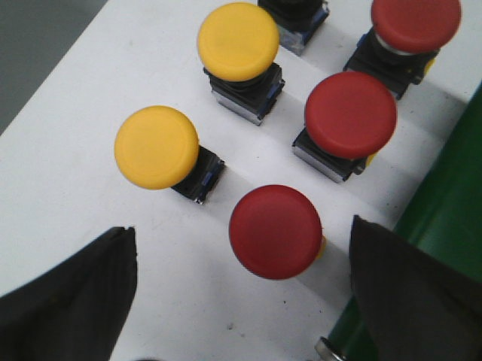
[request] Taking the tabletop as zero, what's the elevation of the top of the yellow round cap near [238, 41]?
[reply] 75 millimeters
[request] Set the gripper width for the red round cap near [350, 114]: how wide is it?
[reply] 37 millimeters
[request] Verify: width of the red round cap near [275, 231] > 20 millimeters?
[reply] yes
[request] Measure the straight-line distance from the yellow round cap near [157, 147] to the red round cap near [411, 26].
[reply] 122 millimeters
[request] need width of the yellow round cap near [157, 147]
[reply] 37 millimeters
